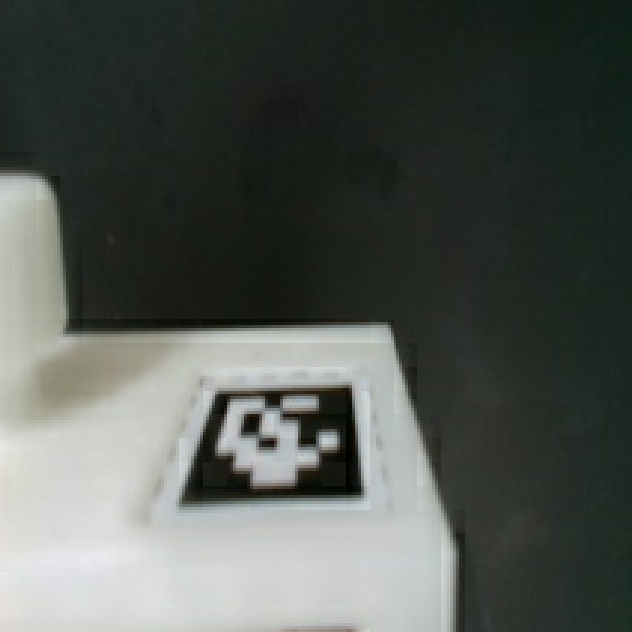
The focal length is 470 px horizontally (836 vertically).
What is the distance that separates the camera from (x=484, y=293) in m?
0.136

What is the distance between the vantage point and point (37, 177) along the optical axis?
131 mm

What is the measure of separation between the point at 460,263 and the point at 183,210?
7.9 centimetres

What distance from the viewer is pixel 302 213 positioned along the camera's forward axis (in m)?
0.133

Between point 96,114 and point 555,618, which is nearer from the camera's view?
point 96,114

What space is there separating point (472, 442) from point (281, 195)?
7.2cm

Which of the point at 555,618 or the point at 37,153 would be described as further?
the point at 555,618

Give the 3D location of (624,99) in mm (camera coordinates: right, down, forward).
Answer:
(84, -33, 127)

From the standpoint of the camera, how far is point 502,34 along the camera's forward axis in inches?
4.89

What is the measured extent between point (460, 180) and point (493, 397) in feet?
0.129

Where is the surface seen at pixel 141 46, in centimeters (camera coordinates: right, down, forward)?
(-4.6, -4.0, 12.6)

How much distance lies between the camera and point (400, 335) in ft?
0.455

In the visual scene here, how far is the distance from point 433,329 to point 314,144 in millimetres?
46

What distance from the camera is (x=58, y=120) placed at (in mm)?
129

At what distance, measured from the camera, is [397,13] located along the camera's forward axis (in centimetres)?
12.4

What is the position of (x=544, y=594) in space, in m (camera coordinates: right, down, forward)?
(0.075, 0.051, 0.153)

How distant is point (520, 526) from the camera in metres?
0.149

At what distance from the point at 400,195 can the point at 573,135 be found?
1.89 inches

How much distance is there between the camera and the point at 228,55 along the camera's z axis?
4.95 inches

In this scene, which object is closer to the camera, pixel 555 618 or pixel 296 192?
pixel 296 192
